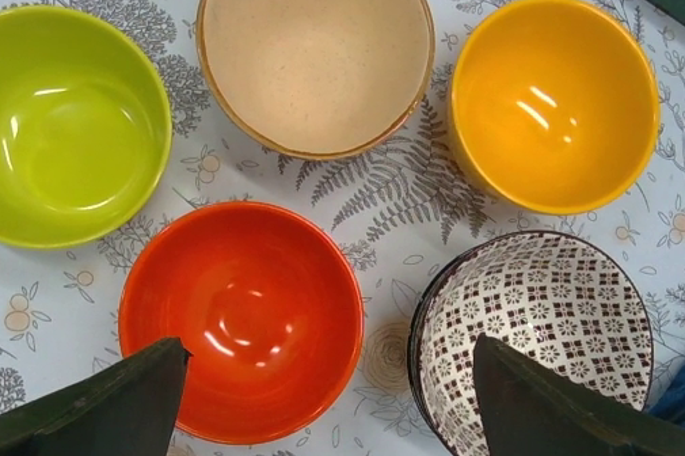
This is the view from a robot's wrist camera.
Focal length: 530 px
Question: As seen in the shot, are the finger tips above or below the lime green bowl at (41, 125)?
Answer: below

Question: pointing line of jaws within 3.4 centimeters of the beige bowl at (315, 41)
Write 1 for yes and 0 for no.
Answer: 1

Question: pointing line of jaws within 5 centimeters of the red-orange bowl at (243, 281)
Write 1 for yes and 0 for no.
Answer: 0

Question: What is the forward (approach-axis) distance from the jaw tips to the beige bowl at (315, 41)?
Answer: 21.3 centimeters

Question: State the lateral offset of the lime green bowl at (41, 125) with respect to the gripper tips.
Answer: left: 15.4 centimeters

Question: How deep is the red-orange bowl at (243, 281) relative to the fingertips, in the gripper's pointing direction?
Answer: 10.0 centimeters

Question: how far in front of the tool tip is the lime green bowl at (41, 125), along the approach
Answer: 16.2 centimeters

